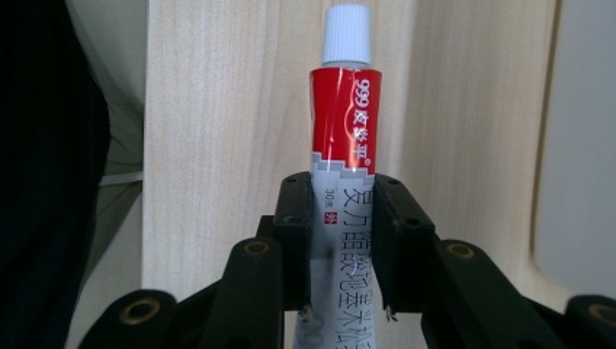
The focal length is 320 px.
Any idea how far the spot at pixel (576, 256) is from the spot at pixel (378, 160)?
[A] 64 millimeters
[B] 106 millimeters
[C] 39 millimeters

B

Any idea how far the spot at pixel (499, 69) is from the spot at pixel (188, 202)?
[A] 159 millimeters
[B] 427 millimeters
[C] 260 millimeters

A

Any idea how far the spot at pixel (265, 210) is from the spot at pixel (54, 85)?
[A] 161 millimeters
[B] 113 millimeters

A

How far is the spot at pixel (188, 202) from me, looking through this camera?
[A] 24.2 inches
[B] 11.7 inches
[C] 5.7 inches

C

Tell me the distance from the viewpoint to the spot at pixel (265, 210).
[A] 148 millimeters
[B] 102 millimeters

A

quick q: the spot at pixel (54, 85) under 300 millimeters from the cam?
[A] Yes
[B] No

A

